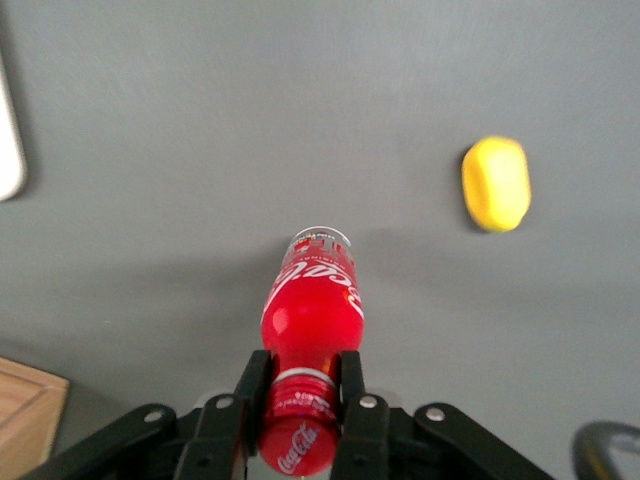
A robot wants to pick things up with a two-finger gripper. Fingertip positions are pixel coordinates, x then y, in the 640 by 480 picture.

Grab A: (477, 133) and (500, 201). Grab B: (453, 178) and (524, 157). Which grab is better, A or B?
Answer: B

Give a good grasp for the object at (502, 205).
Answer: [[454, 195], [528, 173]]

